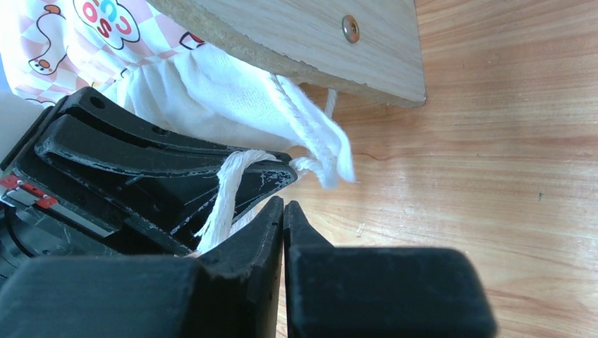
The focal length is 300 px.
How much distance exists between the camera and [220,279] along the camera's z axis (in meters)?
0.043

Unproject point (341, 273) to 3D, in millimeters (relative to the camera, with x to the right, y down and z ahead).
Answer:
(5, 11, 32)

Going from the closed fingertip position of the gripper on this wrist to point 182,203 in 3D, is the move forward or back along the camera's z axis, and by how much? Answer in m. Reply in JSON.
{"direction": "forward", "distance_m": 0.020}

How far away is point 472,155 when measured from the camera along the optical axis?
7.48 inches

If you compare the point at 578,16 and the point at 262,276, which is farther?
the point at 578,16

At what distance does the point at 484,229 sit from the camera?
0.187 meters

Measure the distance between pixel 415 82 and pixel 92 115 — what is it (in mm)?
183

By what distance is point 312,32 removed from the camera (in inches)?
4.37

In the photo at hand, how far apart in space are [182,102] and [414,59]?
14.7 centimetres

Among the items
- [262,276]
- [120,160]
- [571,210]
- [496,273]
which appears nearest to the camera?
[262,276]

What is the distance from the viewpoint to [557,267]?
0.166m

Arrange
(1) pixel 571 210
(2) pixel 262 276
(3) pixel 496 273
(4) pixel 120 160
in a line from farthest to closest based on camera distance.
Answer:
(3) pixel 496 273 > (1) pixel 571 210 > (4) pixel 120 160 > (2) pixel 262 276

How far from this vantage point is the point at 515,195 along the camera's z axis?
0.578 ft

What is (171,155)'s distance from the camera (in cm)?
15.8

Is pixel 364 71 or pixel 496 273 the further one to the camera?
pixel 496 273

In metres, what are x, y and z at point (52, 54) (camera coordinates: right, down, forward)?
(-0.192, -0.089, 0.236)

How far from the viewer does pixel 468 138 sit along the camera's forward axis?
0.191 metres

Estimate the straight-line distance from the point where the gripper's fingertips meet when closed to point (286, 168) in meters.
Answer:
0.036

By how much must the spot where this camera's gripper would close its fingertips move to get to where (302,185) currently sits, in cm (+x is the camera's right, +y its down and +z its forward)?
(1.2, -0.1, 13.2)

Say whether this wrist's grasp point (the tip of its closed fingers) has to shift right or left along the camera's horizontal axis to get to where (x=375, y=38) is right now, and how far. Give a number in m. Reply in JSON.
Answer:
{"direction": "right", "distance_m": 0.046}

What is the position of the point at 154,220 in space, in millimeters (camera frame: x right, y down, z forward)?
(-74, 28, 158)

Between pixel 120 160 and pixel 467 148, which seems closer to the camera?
pixel 120 160

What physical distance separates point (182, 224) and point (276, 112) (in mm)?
83

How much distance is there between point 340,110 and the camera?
252 millimetres

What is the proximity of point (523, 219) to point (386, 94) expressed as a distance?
11.1cm

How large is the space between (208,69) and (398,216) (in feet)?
0.536

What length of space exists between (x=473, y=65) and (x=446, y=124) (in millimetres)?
39
